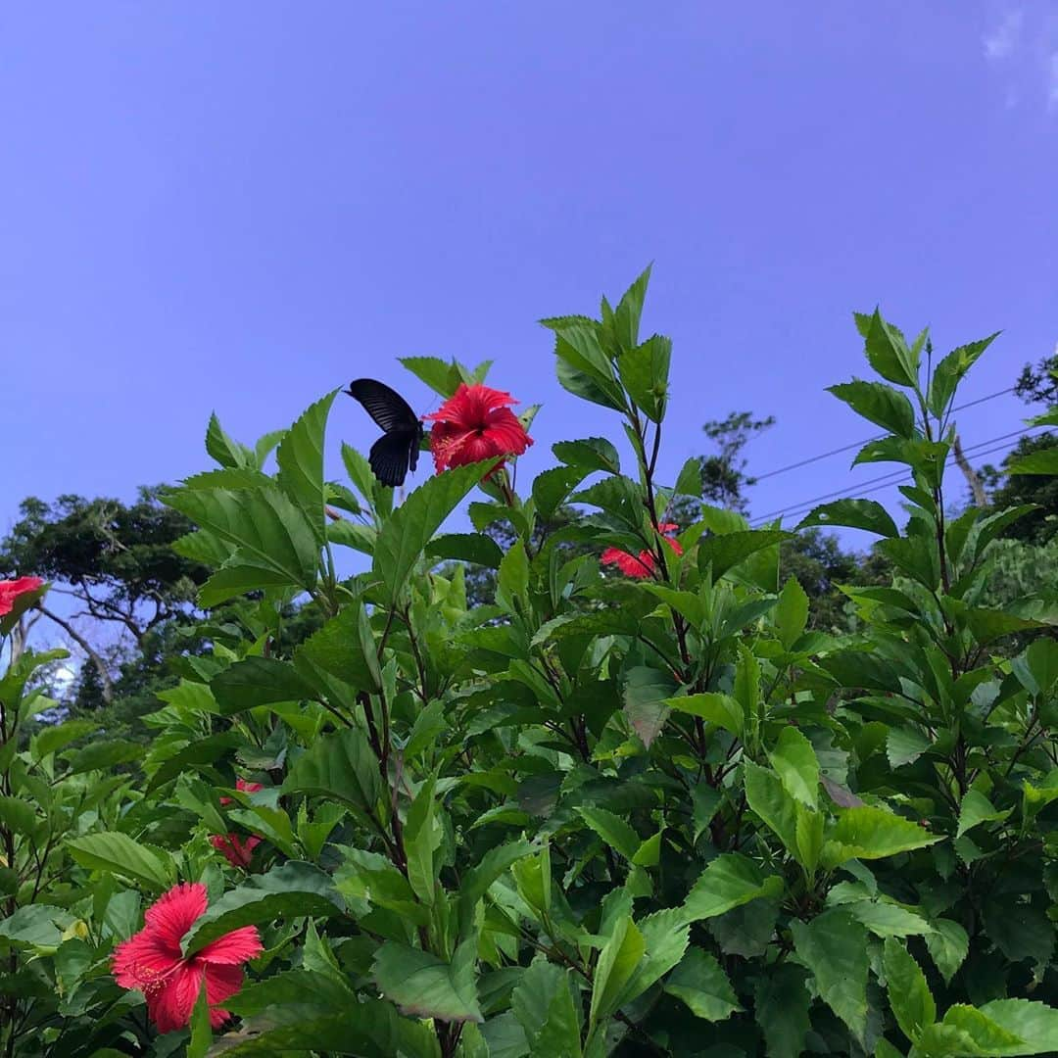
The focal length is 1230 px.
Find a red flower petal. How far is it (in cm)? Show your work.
Position in the image: (176, 912)
Endpoints: (157, 934), (202, 885)
Span in the image = √((202 - 157)² + (934 - 885)²) = 67 px
Physical span ≈ 4.5 cm
Distance from the camera = focal length · physical span / span in the image = 1230 · 4.5 / 67 = 82.6 cm
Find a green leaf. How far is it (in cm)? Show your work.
Position in the image: (266, 902)
Endpoints: (184, 938), (330, 882)
Span in the image = √((330 - 184)² + (938 - 882)²) = 156 px
Physical span ≈ 9.1 cm
Distance from the camera = focal length · physical span / span in the image = 1230 · 9.1 / 156 = 71.8 cm
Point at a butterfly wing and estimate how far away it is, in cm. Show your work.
Position in the image: (384, 406)
Endpoints: (351, 382), (414, 428)
Span in the image = √((414 - 351)² + (428 - 382)²) = 78 px
Physical span ≈ 6.1 cm
Distance from the camera = focal length · physical span / span in the image = 1230 · 6.1 / 78 = 96.2 cm
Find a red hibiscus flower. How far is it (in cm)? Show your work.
Position in the image: (177, 968)
Endpoints: (145, 995), (253, 926)
Span in the image = √((253 - 145)² + (995 - 926)²) = 128 px
Physical span ≈ 8.5 cm
Distance from the camera = focal length · physical span / span in the image = 1230 · 8.5 / 128 = 81.7 cm
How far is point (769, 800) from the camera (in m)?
0.699
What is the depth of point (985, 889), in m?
0.832
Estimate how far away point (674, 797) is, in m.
0.824
